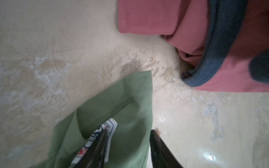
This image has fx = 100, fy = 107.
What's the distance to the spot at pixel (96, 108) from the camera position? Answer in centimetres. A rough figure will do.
10 cm
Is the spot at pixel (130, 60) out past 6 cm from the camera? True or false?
true
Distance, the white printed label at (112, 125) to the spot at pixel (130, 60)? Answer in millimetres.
71 mm
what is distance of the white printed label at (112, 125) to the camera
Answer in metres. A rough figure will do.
0.10 m
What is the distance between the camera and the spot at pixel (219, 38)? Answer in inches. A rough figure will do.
3 in
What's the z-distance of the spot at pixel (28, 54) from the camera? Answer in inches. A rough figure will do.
3 in
